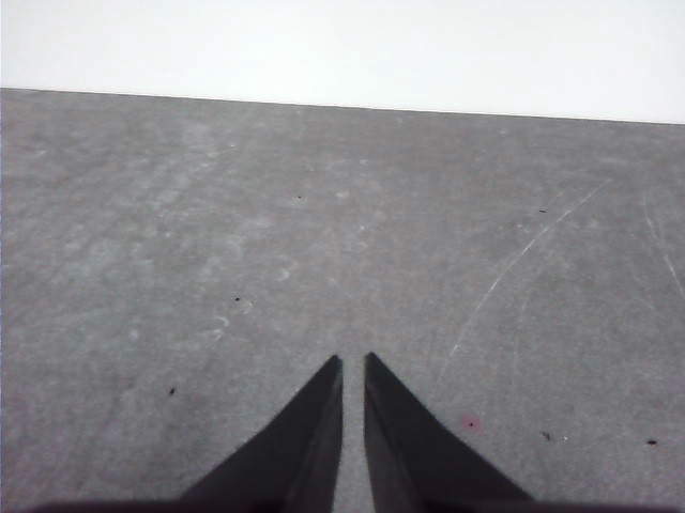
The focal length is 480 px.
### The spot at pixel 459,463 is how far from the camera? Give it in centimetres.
Around 7.4 centimetres.

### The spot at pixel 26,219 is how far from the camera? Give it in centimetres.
Around 40.8 centimetres.

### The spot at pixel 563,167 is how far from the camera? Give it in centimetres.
Around 54.5 centimetres.

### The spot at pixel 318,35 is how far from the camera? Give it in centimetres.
Around 64.7 centimetres.

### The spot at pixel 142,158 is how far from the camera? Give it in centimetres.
Around 52.5 centimetres.

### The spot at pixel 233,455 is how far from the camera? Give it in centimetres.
Around 7.8 centimetres.

